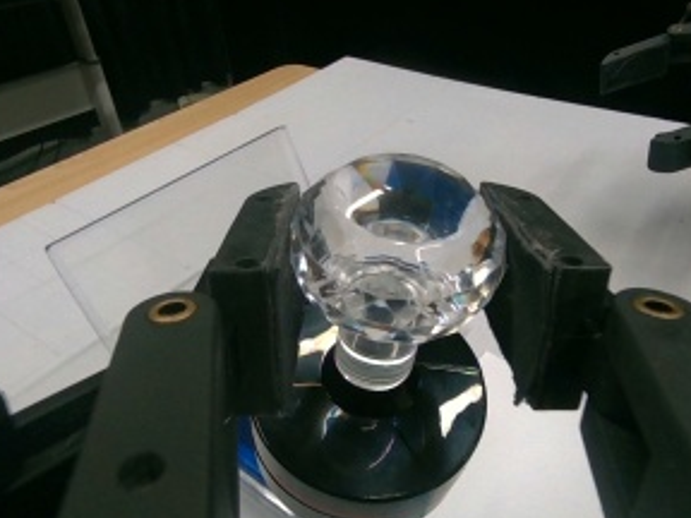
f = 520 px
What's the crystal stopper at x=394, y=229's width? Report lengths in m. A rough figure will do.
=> The physical width of the crystal stopper at x=394, y=229 comes out to 0.04 m.
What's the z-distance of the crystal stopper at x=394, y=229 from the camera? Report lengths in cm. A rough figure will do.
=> The camera sees the crystal stopper at x=394, y=229 at a depth of 9 cm.
